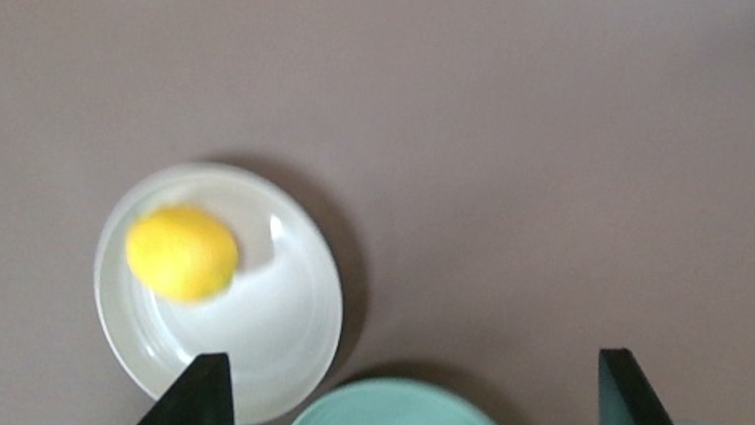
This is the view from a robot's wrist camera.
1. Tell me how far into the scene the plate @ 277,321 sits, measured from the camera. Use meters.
0.463 meters
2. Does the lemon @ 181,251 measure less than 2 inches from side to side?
no
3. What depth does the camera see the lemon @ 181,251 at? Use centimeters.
43.0 centimeters
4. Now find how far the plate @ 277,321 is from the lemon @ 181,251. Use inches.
3.5 inches
